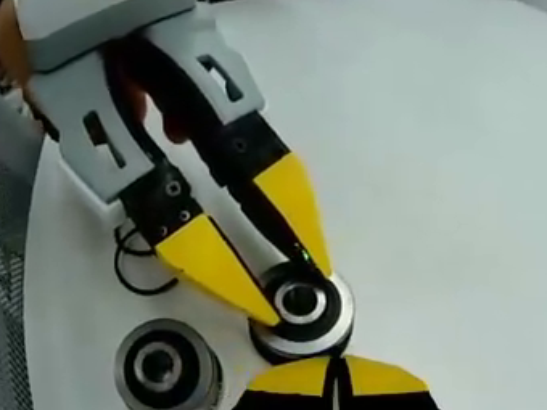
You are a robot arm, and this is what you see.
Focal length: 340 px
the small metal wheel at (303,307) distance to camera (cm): 12.4
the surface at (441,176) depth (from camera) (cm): 19.5
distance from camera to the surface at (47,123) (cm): 10.6
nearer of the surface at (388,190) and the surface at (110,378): surface at (110,378)
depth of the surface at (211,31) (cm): 13.3
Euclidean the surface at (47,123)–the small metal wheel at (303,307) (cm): 12.0
